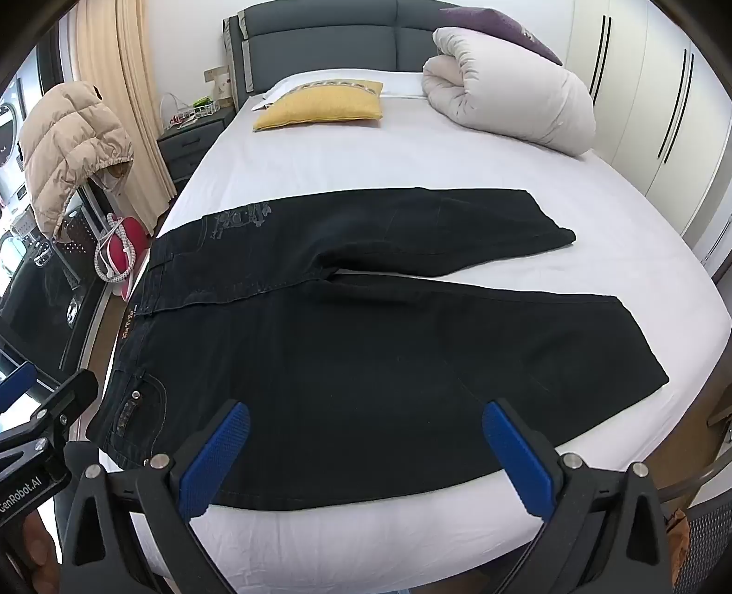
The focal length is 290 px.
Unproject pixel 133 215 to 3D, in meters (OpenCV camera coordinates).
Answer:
(-1.299, -0.490, 1.172)

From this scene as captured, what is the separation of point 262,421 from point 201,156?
1.90 m

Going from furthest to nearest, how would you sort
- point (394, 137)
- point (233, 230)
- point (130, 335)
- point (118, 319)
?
point (118, 319) > point (394, 137) > point (233, 230) > point (130, 335)

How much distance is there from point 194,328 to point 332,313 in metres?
0.17

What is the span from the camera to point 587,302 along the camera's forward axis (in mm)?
338

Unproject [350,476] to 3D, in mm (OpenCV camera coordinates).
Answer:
(-13, 151, 208)

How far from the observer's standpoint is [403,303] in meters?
0.33

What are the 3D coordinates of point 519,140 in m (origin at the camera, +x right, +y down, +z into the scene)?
(0.576, -0.603, 0.854)

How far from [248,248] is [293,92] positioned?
0.84 m

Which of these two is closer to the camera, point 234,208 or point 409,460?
point 409,460

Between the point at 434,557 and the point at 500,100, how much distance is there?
116.0 centimetres

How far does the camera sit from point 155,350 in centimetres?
27.3

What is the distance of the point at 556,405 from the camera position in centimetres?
24.4

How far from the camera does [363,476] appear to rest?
0.21 metres

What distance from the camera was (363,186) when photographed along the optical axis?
52.2cm

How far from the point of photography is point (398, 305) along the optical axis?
1.059ft

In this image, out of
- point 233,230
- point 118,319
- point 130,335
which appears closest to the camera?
point 130,335

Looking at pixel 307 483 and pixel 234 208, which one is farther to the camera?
pixel 234 208

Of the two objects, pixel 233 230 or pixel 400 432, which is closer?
pixel 400 432

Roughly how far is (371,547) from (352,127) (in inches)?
37.79

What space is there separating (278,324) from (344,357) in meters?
0.08

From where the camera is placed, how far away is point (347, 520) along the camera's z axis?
185 millimetres

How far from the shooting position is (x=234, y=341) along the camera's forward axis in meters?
0.29
